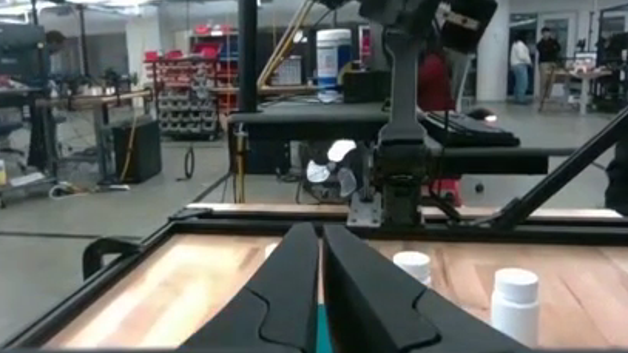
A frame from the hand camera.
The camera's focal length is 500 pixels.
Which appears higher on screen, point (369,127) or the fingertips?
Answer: Point (369,127).
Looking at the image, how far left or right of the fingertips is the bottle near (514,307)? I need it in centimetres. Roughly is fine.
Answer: right by 20
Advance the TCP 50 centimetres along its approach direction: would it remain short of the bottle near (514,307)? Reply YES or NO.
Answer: NO.
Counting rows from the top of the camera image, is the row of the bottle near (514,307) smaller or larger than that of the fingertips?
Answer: Larger.
